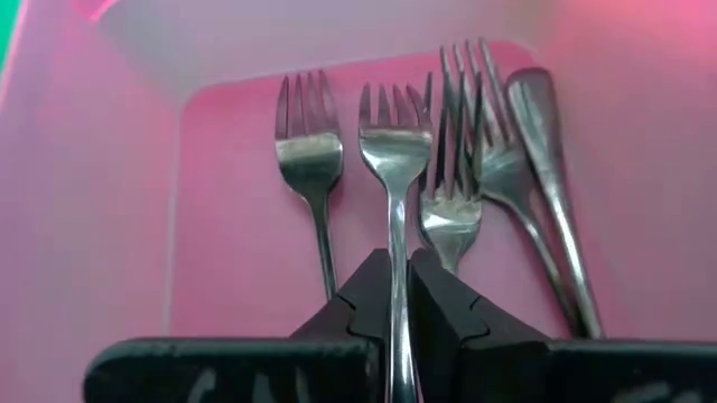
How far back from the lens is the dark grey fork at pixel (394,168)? ~0.118 m
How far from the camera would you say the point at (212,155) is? ~0.158 m
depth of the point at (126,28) ~0.137 m
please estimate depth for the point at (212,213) ~0.148 m
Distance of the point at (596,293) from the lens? ~0.126 m
